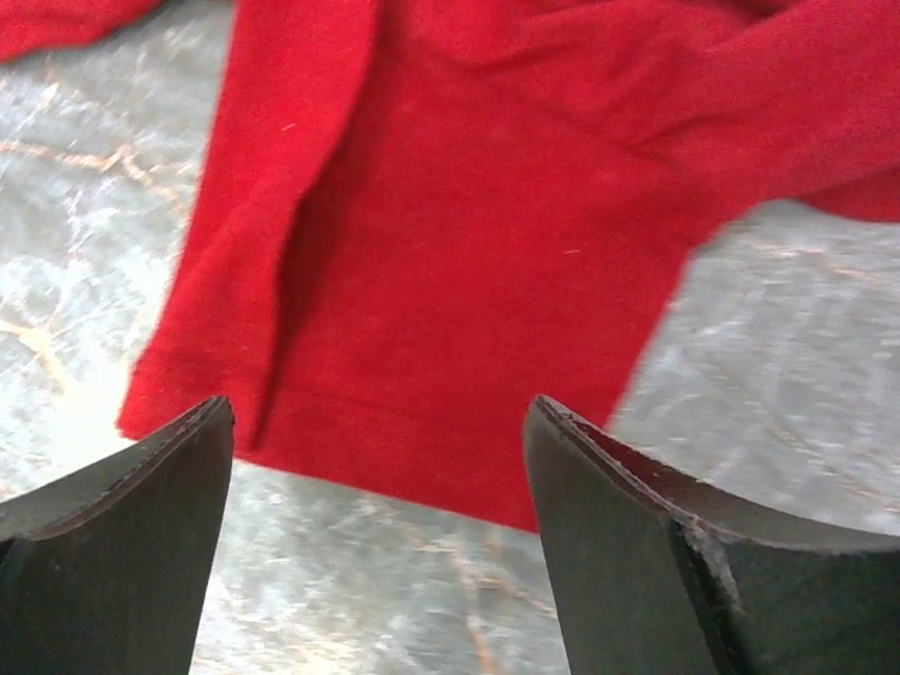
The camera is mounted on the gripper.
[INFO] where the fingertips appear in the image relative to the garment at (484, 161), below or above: below
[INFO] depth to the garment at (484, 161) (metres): 0.18
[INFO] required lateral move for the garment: right
